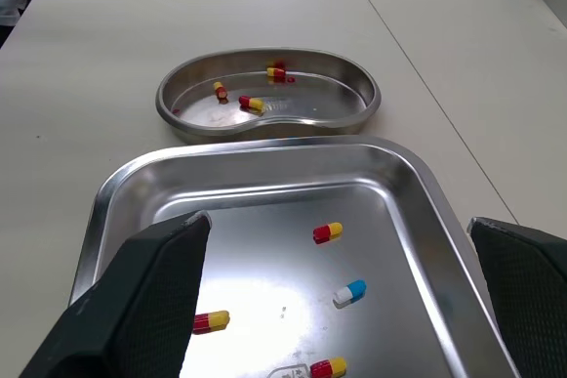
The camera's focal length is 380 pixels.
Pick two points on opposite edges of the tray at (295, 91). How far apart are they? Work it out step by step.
Real span ≈ 17.3 cm
Edge pixels: (156, 100), (377, 86)
Span in the image = √((377 - 156)² + (100 - 86)²) = 221 px
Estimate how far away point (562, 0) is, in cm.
49.3
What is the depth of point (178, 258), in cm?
7.8
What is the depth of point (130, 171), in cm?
23.2
